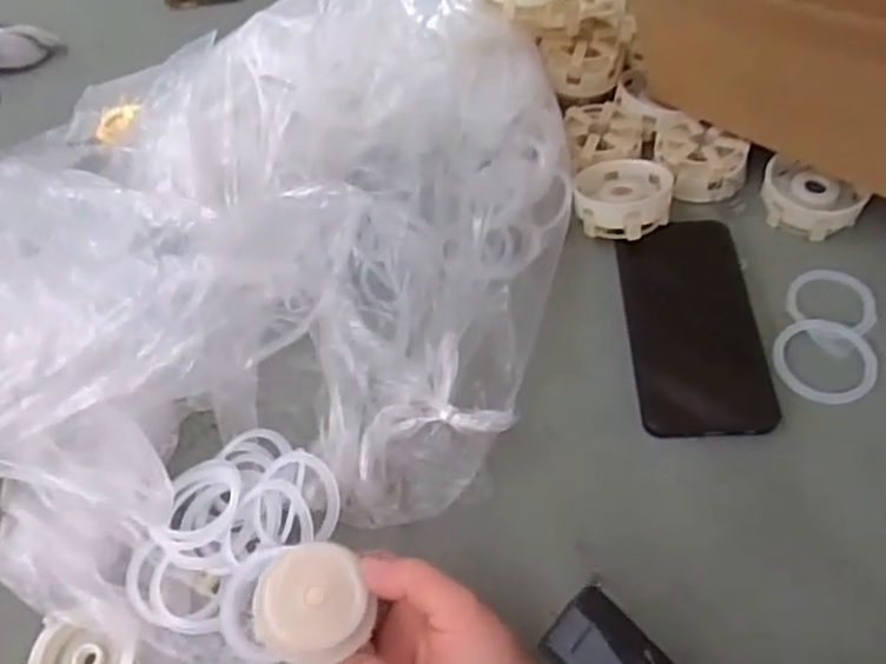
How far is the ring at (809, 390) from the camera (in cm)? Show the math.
Opposite edges: (772, 361), (878, 361)
Actual size ≈ 6.4 cm
Size in pixels = 878 - 772 = 106 px
Focal length ≈ 770 px
Distance from the camera = focal length · actual size / size in pixels = 770 · 6.4 / 106 = 46.5 cm
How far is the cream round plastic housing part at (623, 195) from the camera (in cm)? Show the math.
Opposite edges: (573, 198), (672, 198)
Actual size ≈ 6.9 cm
Size in pixels = 672 - 573 = 99 px
Distance from the camera = focal length · actual size / size in pixels = 770 · 6.9 / 99 = 53.7 cm
